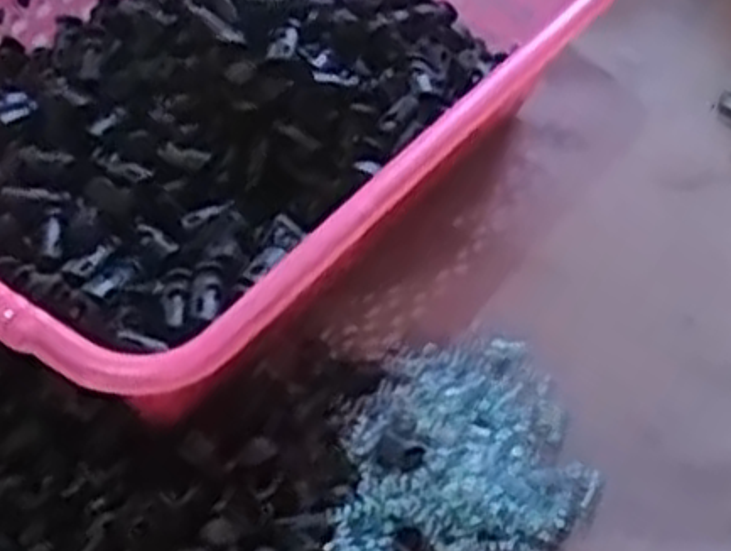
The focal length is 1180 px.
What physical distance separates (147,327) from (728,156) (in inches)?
11.43

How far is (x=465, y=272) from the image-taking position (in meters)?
0.48

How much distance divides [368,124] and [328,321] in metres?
0.08

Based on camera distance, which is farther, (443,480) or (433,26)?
(433,26)

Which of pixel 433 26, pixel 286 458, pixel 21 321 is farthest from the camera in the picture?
pixel 433 26

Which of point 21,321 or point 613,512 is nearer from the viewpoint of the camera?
point 21,321

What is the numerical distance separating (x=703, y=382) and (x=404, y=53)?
188mm

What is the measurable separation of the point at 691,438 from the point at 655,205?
12.5cm

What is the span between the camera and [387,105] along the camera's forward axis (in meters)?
0.48

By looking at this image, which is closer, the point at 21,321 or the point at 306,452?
the point at 21,321

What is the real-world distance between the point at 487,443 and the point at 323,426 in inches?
2.29

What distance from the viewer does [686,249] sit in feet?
1.64

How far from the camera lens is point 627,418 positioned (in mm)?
439

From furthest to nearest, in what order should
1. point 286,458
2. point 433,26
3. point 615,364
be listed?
point 433,26 > point 615,364 > point 286,458

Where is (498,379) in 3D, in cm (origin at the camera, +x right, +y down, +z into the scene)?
(4.9, 3.8, 43.9)

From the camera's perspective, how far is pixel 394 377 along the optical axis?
434 millimetres

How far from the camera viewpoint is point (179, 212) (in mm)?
454

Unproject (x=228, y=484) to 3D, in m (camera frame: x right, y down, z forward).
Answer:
(-0.046, 0.069, 0.395)

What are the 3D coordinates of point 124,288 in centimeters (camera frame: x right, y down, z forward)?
(-8.3, 0.4, 40.7)

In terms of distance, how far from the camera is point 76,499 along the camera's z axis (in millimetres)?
394

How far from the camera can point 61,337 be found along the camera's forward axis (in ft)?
1.20

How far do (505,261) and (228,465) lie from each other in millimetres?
156

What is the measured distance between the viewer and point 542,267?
49.0cm
